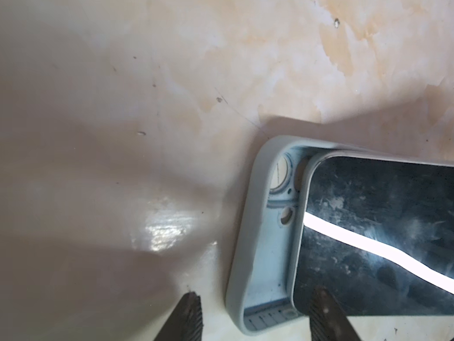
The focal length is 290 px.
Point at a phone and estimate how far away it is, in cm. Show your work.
Location: (419, 238)
Edges: (430, 314), (446, 163)
Size in pixels = √((446 - 430)² + (314 - 163)²) = 152 px
Actual size ≈ 6.9 cm
Distance = focal length × actual size / size in pixels = 290 × 6.9 / 152 = 13.2 cm
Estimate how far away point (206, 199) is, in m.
0.10
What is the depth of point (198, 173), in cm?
9.8
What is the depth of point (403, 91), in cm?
17.1
